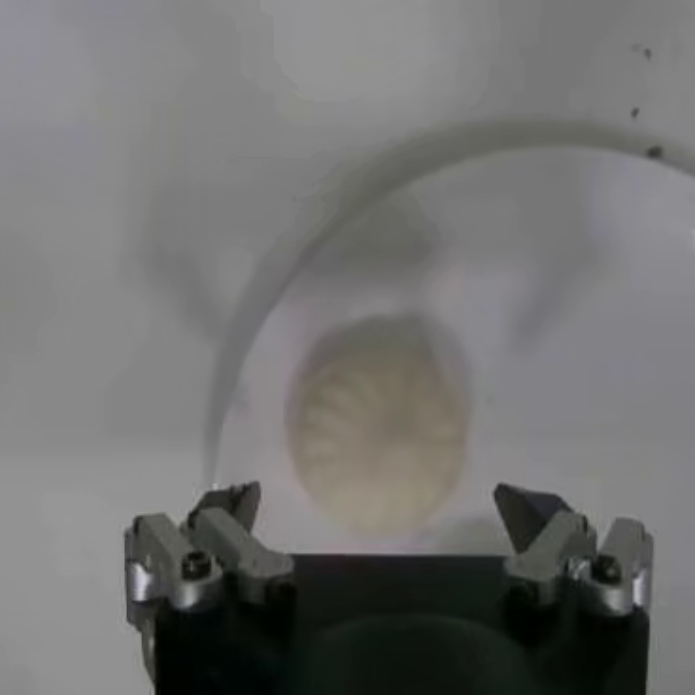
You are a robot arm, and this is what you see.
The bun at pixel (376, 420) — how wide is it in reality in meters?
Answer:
0.085
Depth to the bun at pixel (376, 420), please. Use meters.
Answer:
0.277
